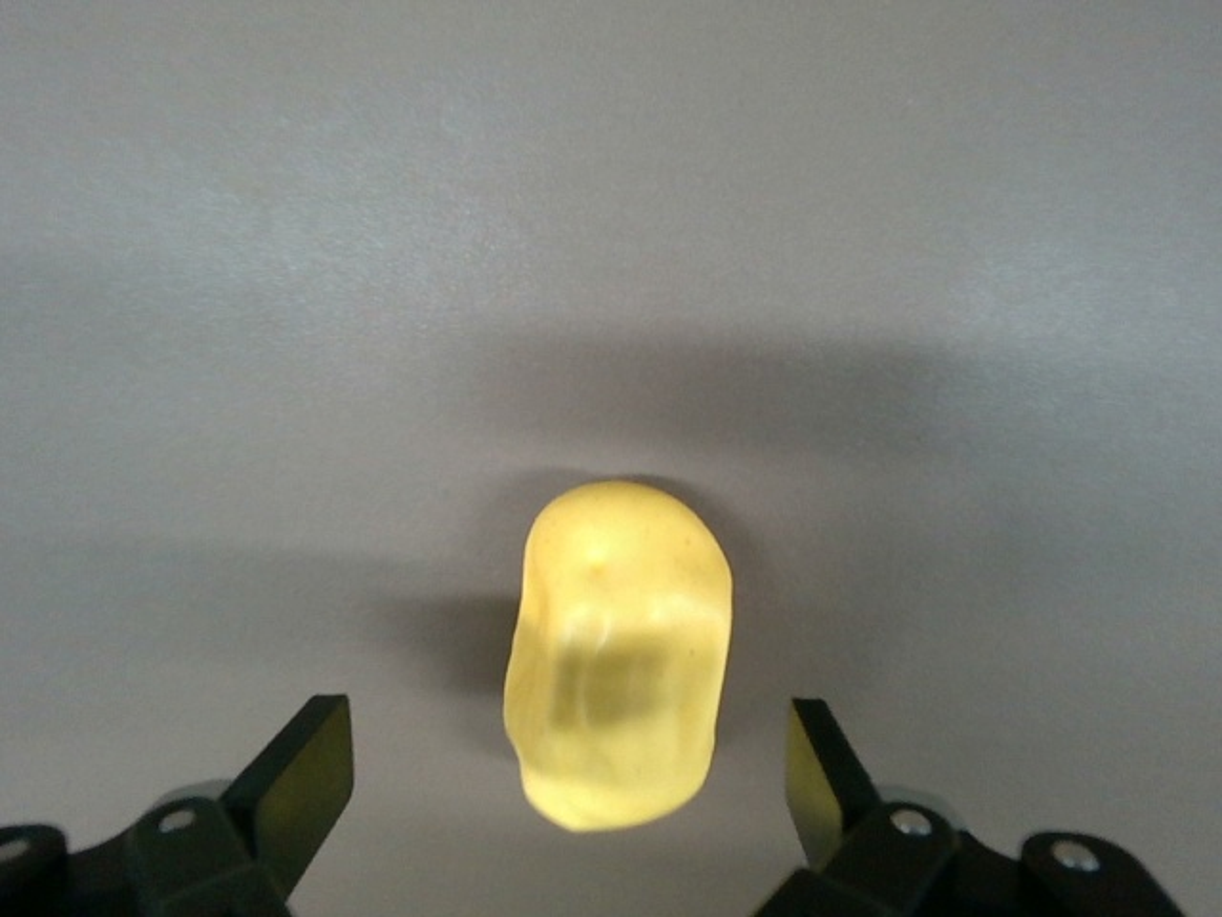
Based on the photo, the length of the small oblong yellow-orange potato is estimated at 8.3 cm.
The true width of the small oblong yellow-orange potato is 5.1 cm.
